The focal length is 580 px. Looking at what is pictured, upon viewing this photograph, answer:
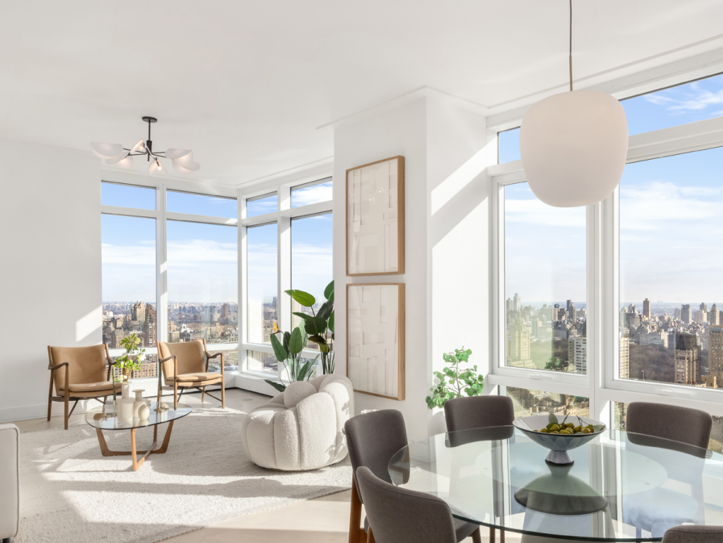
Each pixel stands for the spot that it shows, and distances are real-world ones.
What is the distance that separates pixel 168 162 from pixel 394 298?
3.52m

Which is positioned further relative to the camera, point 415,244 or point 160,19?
point 415,244

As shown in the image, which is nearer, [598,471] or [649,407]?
[598,471]

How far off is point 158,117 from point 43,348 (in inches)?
114

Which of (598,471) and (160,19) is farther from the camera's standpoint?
(160,19)

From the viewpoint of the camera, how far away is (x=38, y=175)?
6.47 m

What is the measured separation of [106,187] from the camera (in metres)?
7.51

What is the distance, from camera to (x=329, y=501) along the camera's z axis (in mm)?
3763

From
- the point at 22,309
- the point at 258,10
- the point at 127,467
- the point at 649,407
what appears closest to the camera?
the point at 649,407

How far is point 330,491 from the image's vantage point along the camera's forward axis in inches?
155

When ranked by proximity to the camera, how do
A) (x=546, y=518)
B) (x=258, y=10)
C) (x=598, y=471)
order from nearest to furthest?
(x=546, y=518) < (x=598, y=471) < (x=258, y=10)

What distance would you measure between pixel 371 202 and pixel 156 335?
13.3 feet

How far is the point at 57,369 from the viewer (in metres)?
6.17

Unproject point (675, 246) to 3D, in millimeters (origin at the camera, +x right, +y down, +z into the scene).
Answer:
(2095, -161, 3791)

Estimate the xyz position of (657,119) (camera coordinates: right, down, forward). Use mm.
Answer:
(2039, -1037, 3990)

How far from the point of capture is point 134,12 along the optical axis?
3.49m

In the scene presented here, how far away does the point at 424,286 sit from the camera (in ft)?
14.8

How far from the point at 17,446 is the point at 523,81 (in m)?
3.97

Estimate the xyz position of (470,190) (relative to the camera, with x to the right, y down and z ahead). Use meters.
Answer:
(0.91, -0.66, 4.86)

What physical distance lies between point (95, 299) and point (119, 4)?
4178mm

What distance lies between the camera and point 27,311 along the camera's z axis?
6.33 metres

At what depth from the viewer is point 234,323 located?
8.44 meters

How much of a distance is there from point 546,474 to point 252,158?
18.2 ft
